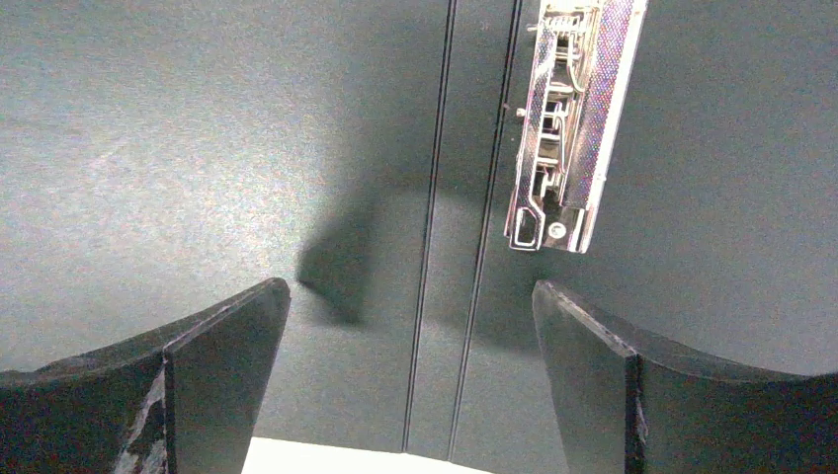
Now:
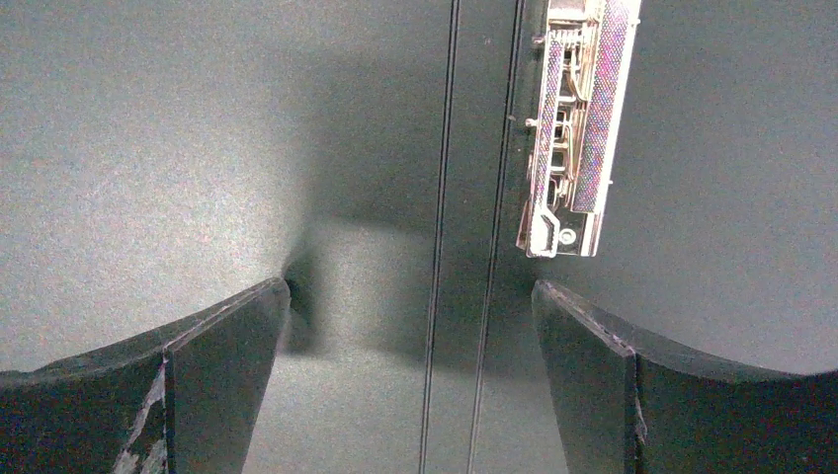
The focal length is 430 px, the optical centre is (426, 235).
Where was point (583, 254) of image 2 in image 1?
[572, 249]
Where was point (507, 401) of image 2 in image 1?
[489, 386]
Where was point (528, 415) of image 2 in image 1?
[509, 403]
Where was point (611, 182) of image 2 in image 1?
[606, 178]
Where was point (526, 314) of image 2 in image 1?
[511, 304]
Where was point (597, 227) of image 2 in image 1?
[589, 223]
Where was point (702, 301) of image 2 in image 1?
[701, 315]
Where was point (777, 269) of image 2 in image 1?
[796, 290]
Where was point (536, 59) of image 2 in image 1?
[532, 47]
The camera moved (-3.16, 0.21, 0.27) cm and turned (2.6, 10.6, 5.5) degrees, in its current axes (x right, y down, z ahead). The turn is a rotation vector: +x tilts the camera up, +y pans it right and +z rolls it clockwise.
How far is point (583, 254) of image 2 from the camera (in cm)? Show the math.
Match in image 1: (572, 249)
Lens distortion: small
Corrected for the turn = (572, 249) rotated by (-2.6, -10.6, -5.5) degrees = (489, 258)
Parallax in x = 489 - 583 = -94 px
Pixels from centre = 489 - 426 = 63 px
Depth = (focal length × move right - pixels from centre × move ahead) / parallax = (430 × (-3.16) - 63 × 0.27) / (-94) = (-1358.8 - 17.01) / (-94) = -1375.81 / (-94) = 14.6 cm
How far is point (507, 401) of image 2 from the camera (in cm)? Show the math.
Match in image 1: (489, 386)
Lens distortion: small
Corrected for the turn = (489, 386) rotated by (-2.6, -10.6, -5.5) degrees = (425, 403)
Parallax in x = 425 - 507 = -82 px
Pixels from centre = 425 - 426 = -1 px
Depth = (focal length × move right - pixels from centre × move ahead) / parallax = (430 × (-3.16) - (-1) × 0.27) / (-82) = (-1358.8 - (-0.27)) / (-82) = -1358.53 / (-82) = 16.6 cm
